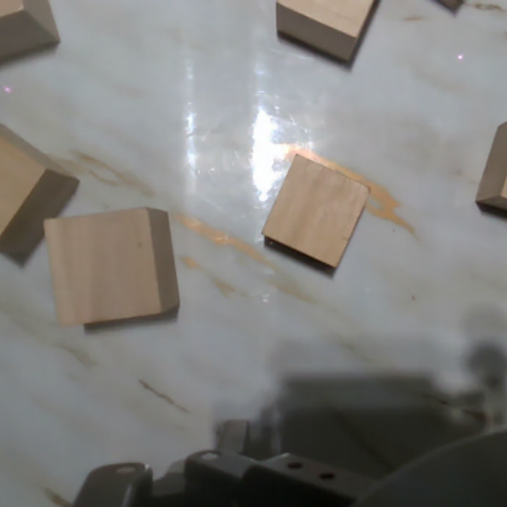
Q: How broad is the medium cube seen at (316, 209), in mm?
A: 48 millimeters
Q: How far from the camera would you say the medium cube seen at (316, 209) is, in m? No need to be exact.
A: 0.38 meters
